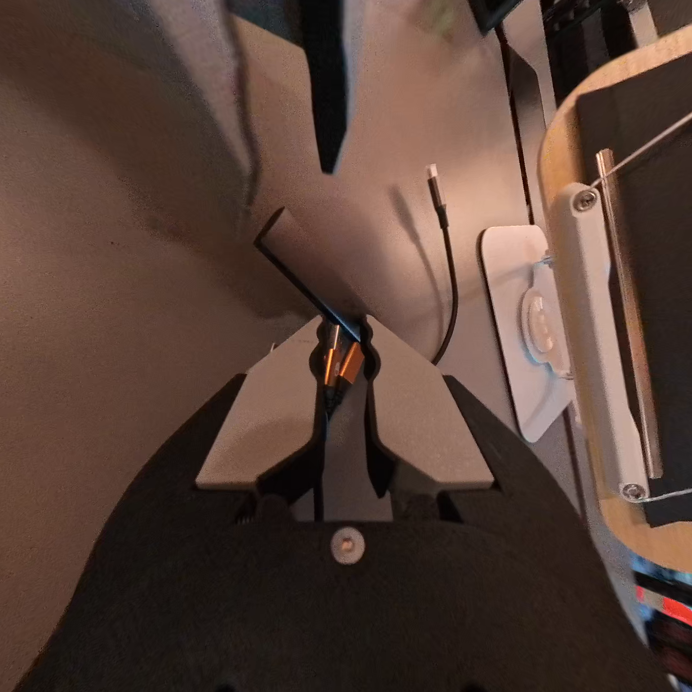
The distance between the lens and the hub at <310, 269> is 5 inches.
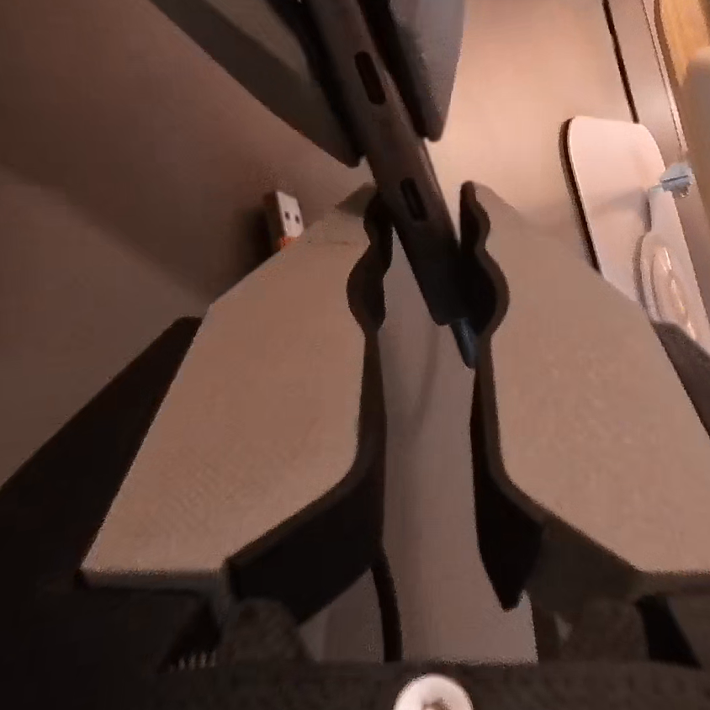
The distance between the lens and pixel <307, 532> is 3 inches.
